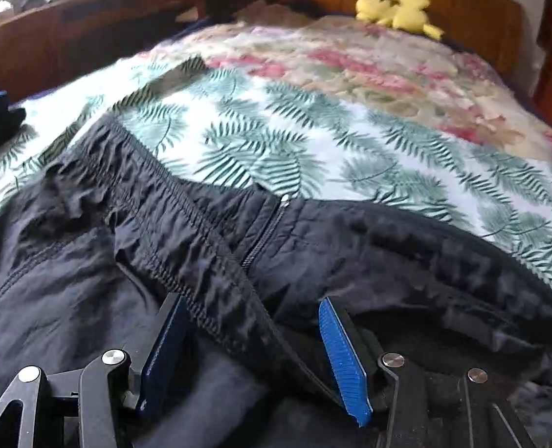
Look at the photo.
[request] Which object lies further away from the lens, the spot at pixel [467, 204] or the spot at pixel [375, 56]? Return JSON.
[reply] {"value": "spot at pixel [375, 56]"}
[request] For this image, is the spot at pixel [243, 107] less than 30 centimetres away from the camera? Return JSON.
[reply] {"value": false}
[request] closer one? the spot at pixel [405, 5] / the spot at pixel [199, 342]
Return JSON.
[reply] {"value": "spot at pixel [199, 342]"}
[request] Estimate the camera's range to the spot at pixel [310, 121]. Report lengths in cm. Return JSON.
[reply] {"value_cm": 46.7}
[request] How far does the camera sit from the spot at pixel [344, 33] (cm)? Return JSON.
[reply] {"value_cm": 110.9}
